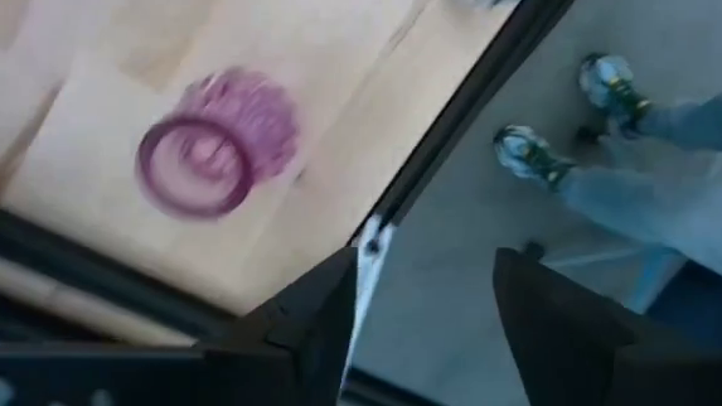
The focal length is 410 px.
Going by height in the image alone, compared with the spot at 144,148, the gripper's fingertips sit lower.
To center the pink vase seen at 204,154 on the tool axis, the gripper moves 8cm to the left and 2cm up.
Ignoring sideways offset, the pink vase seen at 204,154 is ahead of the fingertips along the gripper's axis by 4cm.
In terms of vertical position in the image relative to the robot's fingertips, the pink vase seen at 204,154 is further up.
